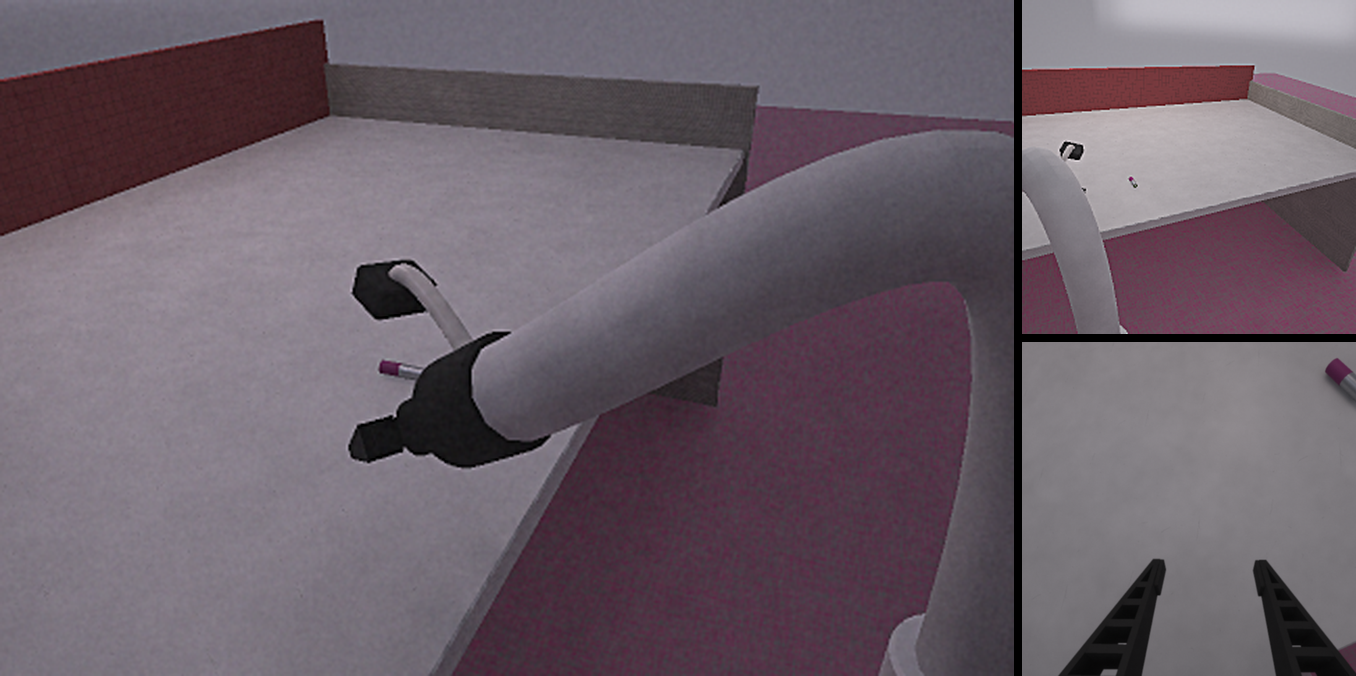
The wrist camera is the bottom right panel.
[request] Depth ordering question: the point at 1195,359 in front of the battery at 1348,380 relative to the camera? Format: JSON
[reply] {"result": false}
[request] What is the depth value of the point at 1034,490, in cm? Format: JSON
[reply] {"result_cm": 25.9}
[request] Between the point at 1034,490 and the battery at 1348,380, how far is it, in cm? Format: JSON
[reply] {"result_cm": 37.1}
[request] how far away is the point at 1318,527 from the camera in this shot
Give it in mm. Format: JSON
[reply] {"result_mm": 159}
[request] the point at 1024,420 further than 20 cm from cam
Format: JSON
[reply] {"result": true}
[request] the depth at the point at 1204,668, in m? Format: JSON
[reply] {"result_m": 0.157}
